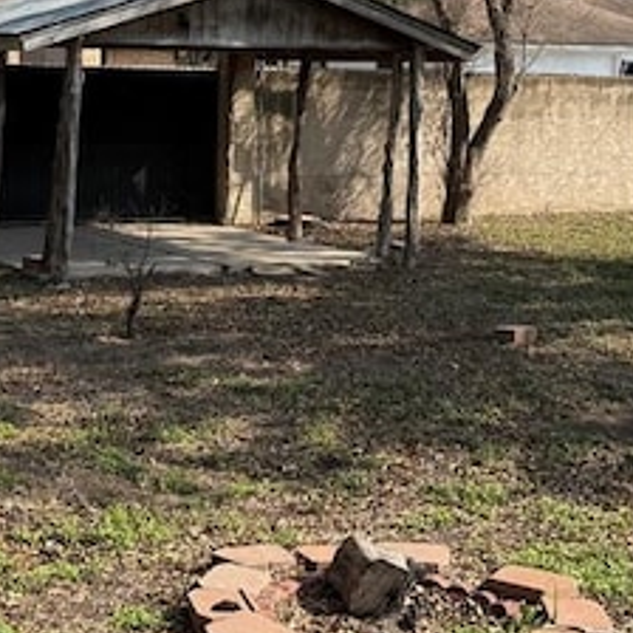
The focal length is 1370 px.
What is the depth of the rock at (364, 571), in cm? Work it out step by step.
Edges: (330, 561), (409, 595)
True size ≈ 25.2 cm
Size in the image = √((409 − 330)² + (595 − 561)²) = 86 px
Depth = focal length × true size / size in the image = 1370 × 25.2 / 86 = 401.4 cm
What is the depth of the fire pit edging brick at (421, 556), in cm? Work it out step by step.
Edges: (380, 545), (452, 555)
True size ≈ 23.6 cm
Size in the image = √((452 − 380)² + (555 − 545)²) = 73 px
Depth = focal length × true size / size in the image = 1370 × 23.6 / 73 = 442.9 cm
